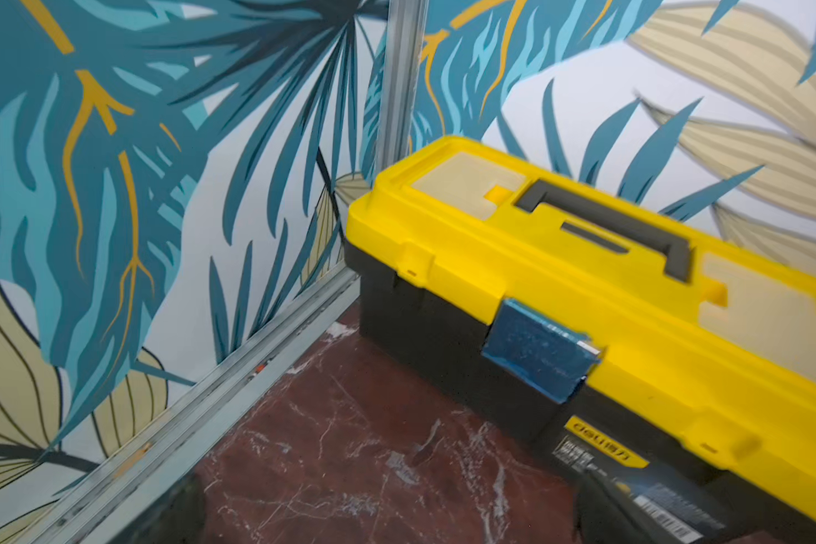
[request] How much left-right adjustment before the fingers are lined up with the toolbox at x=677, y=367?
[a] left by 16.8 centimeters
[b] right by 16.8 centimeters
[reply] b
[request] What forward distance along the approach axis separates the fingertips from the toolbox?
[a] 10.8 centimeters
[b] 22.2 centimeters
[reply] a
